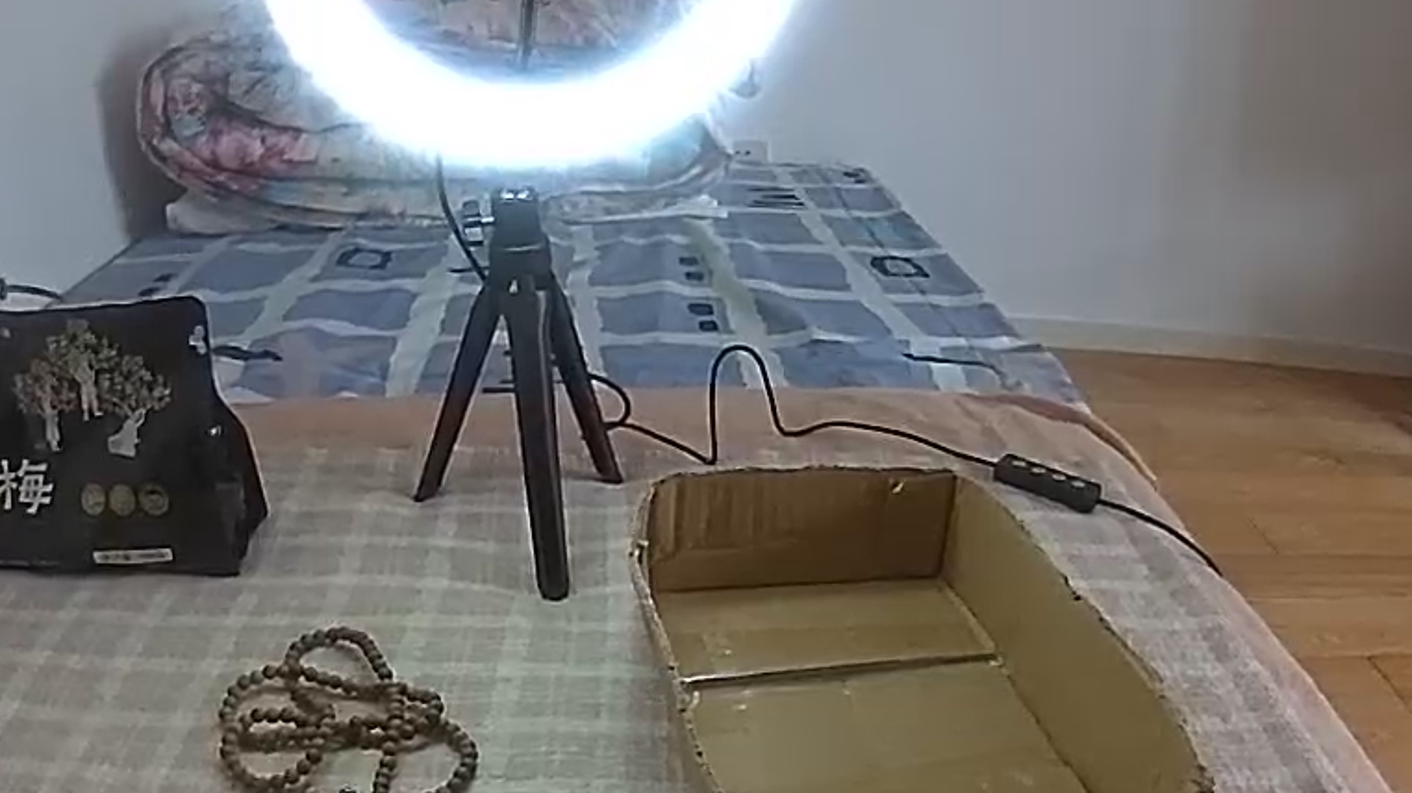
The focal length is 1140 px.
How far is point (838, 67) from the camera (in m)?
1.706
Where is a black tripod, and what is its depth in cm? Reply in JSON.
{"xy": [519, 297], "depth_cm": 57.0}
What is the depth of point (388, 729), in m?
0.463
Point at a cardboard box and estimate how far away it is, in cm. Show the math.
Pixel: (931, 749)
Edge pixels: (691, 755), (1119, 640)
Size in the image = √((1119 - 691)² + (755 - 640)²) = 443 px
Physical size ≈ 18.0 cm
Depth = focal length × physical size / size in the image = 1140 × 18.0 / 443 = 46.3 cm
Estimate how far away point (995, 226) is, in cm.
183.1
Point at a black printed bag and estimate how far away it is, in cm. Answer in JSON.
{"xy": [15, 440], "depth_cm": 56.0}
